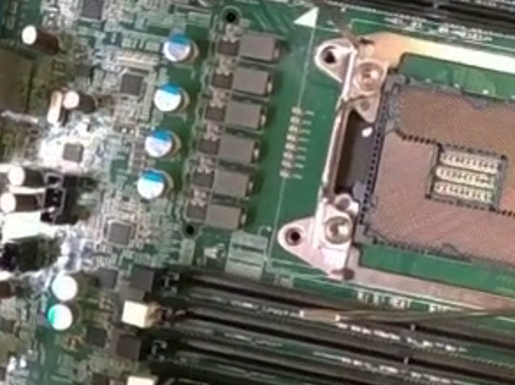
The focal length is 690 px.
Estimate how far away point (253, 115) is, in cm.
20.7
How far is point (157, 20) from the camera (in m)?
0.21
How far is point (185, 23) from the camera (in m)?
0.21
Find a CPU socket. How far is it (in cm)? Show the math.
Location: (440, 171)
Edges: (444, 300), (493, 52)
Apparent size = √((493 - 444)² + (300 - 52)²) = 253 px
True size ≈ 7.7 cm
Depth = focal length · true size / apparent size = 690 · 7.7 / 253 = 21.0 cm
